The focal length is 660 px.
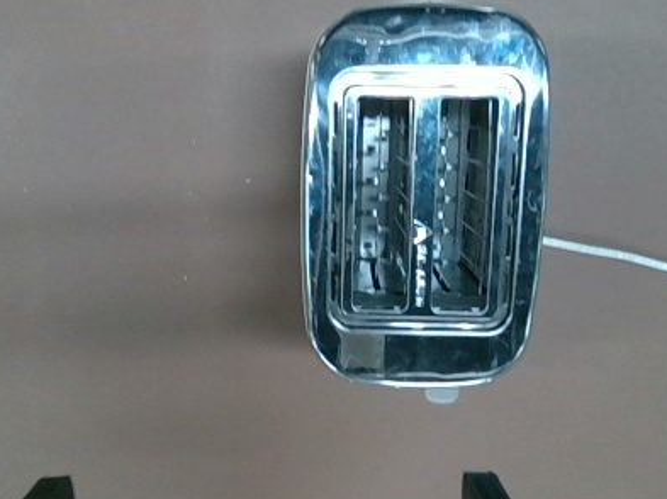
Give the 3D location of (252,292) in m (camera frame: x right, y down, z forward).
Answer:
(-0.078, 0.041, 0.627)

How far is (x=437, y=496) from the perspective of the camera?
66.5 cm

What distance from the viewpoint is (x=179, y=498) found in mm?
672

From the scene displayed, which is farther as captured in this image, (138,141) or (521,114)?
(138,141)

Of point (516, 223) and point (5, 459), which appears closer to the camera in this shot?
point (516, 223)

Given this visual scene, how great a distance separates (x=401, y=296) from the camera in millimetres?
461

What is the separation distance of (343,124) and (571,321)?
33.6cm

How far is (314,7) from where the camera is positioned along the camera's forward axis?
22.60 inches

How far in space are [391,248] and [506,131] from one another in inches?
5.52

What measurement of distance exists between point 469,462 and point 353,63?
16.98 inches

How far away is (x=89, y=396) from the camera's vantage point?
651mm

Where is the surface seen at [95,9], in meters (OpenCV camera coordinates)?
(-0.212, -0.215, 0.577)

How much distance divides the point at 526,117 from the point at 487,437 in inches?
14.19

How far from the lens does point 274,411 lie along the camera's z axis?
65.1 centimetres

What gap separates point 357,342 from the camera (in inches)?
17.37

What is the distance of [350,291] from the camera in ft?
1.435

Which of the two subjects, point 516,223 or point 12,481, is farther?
point 12,481
